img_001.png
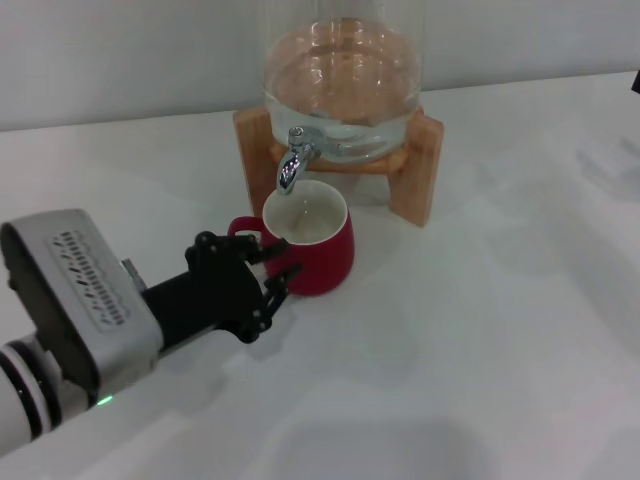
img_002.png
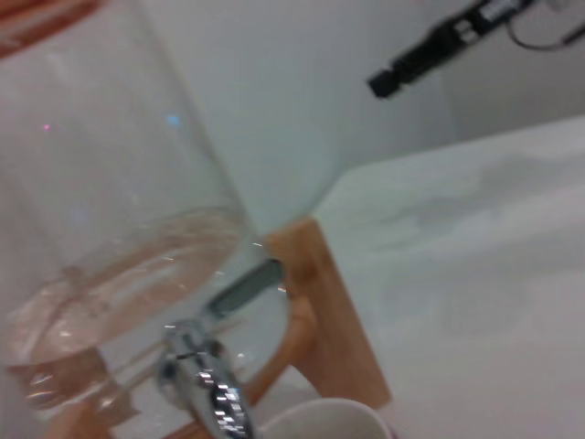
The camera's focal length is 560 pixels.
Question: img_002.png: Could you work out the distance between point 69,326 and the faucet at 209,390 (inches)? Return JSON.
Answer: {"value_in": 3.5}

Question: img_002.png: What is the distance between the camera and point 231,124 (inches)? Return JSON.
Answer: {"value_in": 25.8}

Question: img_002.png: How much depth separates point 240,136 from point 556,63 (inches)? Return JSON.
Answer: {"value_in": 14.4}

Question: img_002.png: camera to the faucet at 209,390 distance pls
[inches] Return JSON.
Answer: {"value_in": 8.6}

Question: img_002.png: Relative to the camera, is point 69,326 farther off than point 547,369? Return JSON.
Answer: {"value": false}

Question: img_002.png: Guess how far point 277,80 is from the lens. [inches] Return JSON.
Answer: {"value_in": 28.7}

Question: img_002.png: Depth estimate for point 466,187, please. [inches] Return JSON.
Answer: {"value_in": 24.2}

